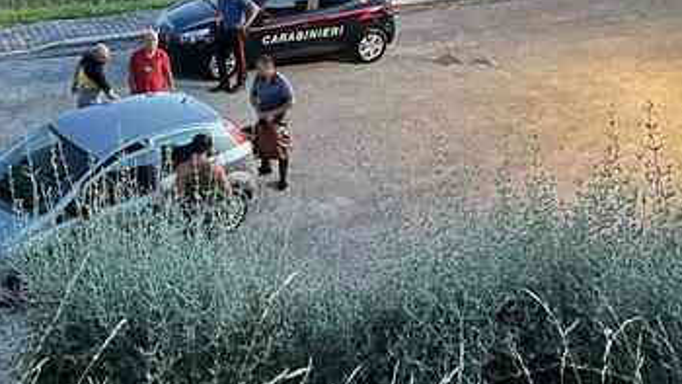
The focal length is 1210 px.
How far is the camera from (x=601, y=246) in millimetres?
7174

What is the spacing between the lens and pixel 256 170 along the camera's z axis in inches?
520

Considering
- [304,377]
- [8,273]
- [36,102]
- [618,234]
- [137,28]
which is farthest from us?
[137,28]

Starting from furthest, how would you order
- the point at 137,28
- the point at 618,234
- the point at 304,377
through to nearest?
the point at 137,28, the point at 618,234, the point at 304,377

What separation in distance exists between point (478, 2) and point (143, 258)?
14583 millimetres

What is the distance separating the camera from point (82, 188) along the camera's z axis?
10881mm

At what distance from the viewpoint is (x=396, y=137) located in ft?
49.3

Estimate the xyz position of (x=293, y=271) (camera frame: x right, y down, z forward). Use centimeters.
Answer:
(-29, 49, 742)

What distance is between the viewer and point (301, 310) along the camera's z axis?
23.1 ft

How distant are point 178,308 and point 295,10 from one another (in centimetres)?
1075

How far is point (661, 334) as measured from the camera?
21.2ft

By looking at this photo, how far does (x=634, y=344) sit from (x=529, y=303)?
61 cm

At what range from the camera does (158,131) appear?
455 inches

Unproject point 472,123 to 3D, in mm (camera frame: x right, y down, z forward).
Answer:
(1651, -869, 15575)

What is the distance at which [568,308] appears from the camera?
271 inches

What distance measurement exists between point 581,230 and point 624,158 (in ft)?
24.7

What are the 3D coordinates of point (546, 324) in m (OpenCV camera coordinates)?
(1.11, 0.72, 6.80)

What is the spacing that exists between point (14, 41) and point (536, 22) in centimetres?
830

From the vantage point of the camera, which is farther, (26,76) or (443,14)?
(443,14)

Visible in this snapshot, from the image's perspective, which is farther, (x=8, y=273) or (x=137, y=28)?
(x=137, y=28)

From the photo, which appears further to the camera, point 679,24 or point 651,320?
point 679,24

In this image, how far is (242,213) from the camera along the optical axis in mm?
10777

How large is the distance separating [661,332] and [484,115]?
9.57 meters
